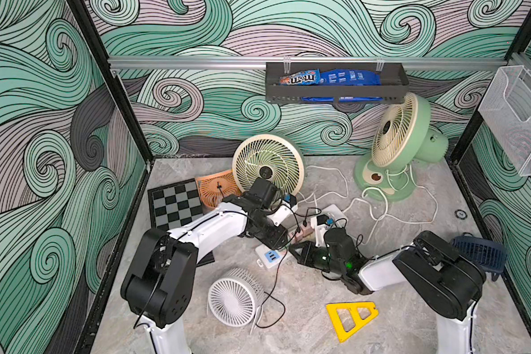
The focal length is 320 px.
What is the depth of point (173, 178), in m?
1.174
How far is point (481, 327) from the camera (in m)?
0.838
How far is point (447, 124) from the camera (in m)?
1.170
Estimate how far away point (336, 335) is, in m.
0.820
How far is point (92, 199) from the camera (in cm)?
93.3
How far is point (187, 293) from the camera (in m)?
0.517
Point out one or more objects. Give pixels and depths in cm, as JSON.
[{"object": "yellow triangle ruler", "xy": [359, 323], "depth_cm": 83.4}, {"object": "white round desk fan", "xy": [234, 300], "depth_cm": 78.7}, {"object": "green pedestal desk fan", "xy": [403, 140], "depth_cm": 88.2}, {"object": "blue candy packet", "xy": [336, 76], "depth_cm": 93.2}, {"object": "cream green round fan", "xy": [260, 158], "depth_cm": 100.1}, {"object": "white cable of round fan", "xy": [314, 197], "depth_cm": 109.8}]
